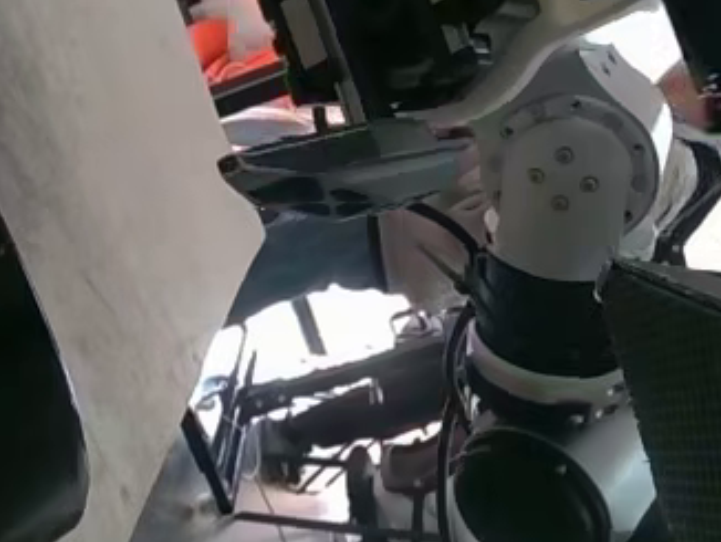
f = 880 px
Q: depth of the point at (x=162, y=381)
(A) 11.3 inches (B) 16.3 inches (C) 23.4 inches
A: (B) 16.3 inches
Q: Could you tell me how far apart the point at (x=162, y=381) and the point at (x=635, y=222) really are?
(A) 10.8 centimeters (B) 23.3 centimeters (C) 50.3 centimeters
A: (B) 23.3 centimeters
